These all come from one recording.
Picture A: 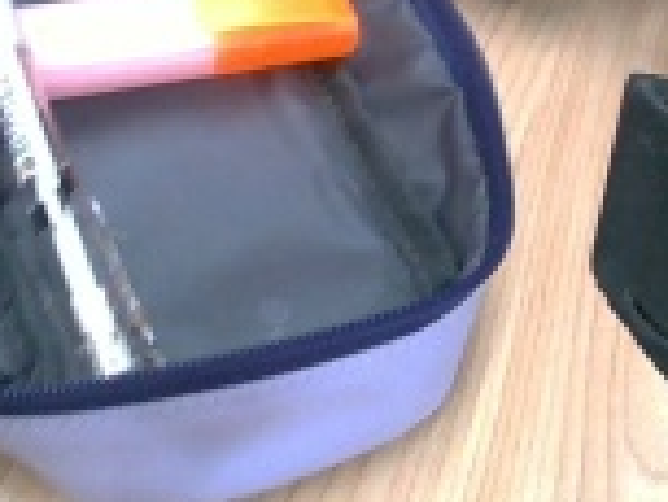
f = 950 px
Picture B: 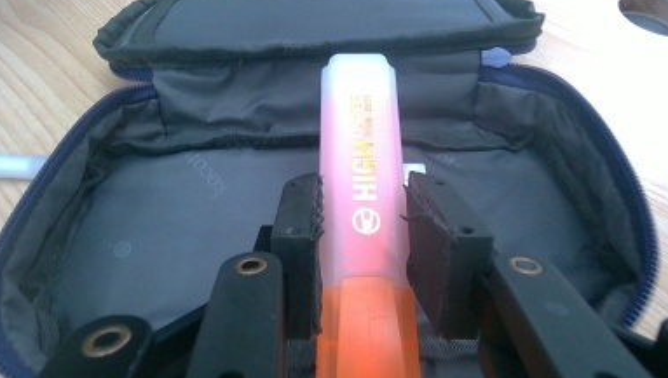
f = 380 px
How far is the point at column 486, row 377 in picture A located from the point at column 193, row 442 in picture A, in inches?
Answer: It's about 3.1 in.
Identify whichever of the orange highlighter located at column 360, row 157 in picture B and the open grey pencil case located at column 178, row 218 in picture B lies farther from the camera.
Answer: The more distant is the open grey pencil case.
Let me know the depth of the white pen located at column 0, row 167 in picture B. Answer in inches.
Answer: Estimated at 6.7 in.
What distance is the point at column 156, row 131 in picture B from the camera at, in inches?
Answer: The camera is 7.1 in from the point at column 156, row 131 in picture B.
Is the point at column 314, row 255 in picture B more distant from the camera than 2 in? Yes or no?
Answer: Yes
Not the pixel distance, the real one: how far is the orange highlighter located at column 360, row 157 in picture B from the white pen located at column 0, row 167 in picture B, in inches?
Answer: roughly 6.8 in
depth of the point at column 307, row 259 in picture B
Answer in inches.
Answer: Depth: 2.9 in.
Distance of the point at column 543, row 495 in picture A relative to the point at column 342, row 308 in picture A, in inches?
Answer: Around 2.3 in, point to point.
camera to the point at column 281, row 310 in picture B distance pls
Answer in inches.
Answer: Its depth is about 2.4 in.
